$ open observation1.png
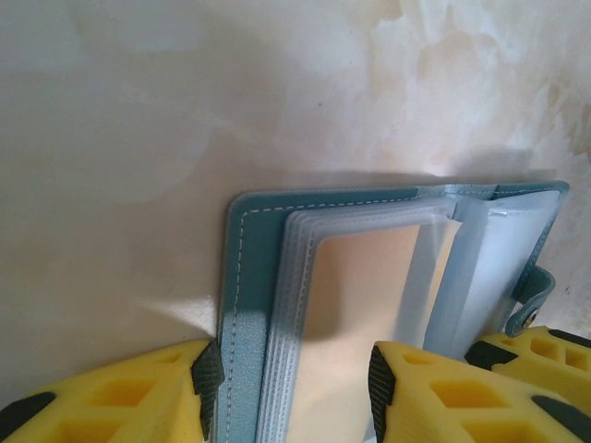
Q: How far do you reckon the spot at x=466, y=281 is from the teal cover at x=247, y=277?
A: 9.0 cm
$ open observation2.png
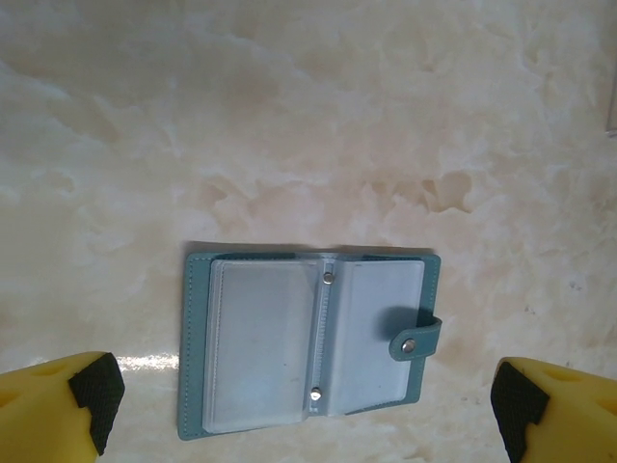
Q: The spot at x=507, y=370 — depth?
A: 8.7 cm
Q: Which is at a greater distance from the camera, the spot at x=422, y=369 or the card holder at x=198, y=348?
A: the spot at x=422, y=369
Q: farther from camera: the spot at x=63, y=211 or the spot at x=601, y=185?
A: the spot at x=601, y=185
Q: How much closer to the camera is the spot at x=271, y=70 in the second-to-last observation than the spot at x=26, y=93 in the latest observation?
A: 8.5 cm
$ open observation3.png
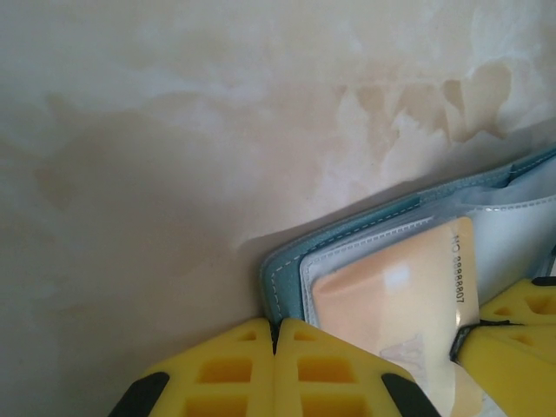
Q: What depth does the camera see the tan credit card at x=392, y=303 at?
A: 10.3 cm
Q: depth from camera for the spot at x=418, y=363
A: 11.5 cm
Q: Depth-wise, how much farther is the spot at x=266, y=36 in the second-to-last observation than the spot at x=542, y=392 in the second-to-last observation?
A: 11.4 cm
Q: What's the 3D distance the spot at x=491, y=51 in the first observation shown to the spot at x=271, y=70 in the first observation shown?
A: 7.5 cm
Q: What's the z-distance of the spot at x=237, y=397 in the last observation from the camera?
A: 5.7 cm
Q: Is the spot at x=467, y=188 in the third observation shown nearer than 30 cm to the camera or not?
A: yes
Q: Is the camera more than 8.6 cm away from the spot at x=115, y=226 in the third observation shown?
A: no
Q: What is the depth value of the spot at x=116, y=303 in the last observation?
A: 7.1 cm
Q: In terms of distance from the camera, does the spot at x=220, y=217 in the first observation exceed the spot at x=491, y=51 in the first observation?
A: no
